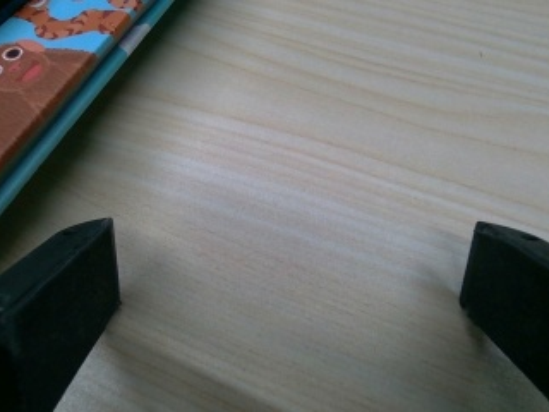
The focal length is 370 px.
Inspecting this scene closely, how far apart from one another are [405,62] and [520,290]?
0.10m

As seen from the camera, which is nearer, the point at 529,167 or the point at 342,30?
the point at 529,167

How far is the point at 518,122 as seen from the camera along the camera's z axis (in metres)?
0.13

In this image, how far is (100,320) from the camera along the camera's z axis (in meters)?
0.07

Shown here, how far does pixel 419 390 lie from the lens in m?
0.09

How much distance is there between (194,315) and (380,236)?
0.182 feet

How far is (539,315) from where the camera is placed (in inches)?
2.69

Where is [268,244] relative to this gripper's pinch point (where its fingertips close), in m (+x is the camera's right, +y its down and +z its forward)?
(-0.004, 0.004, -0.008)

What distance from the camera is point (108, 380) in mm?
86

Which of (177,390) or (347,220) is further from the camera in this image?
(347,220)

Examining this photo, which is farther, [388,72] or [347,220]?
[388,72]

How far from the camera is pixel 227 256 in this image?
10.2 cm

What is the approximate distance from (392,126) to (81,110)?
96 mm

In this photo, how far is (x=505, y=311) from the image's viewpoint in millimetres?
76

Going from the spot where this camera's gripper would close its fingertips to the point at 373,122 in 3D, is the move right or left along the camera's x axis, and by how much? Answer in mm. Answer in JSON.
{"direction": "right", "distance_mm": 31}

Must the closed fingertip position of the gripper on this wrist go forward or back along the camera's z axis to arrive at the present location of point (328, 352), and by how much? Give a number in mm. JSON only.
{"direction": "back", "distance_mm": 21}

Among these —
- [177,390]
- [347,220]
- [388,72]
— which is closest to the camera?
[177,390]

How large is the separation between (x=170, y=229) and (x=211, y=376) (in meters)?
0.04

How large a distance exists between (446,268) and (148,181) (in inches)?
3.51

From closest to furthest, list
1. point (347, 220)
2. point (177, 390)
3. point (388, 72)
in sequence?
point (177, 390), point (347, 220), point (388, 72)

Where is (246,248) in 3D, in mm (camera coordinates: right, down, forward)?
(-8, 12, 104)

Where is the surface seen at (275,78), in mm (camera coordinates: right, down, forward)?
(0, -46, 135)

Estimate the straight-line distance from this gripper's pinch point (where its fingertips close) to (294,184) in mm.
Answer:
14

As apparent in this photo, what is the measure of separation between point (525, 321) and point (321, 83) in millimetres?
96

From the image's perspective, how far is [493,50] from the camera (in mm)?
147

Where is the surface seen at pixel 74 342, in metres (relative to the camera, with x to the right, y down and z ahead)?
(-0.036, 0.025, 0.064)

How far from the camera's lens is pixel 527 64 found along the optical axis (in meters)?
0.14
